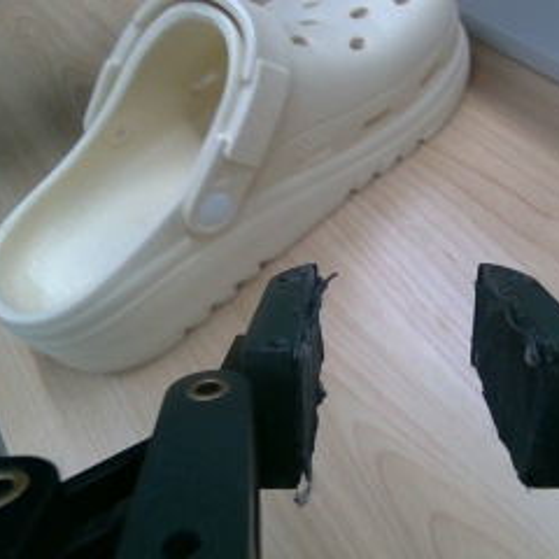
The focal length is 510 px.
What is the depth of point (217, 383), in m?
0.072
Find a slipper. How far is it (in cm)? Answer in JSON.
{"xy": [266, 98], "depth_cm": 18.5}
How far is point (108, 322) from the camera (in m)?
0.203
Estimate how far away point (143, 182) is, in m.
0.248
